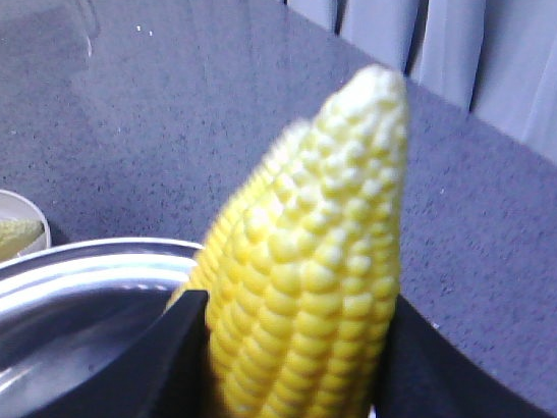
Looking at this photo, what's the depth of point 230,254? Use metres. 0.100 m.
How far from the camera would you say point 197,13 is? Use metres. 0.798 m.
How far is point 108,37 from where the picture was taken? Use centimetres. 75.0 cm.
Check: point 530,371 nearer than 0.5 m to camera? Yes.
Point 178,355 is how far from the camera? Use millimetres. 88 mm.
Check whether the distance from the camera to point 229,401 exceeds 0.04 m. Yes.
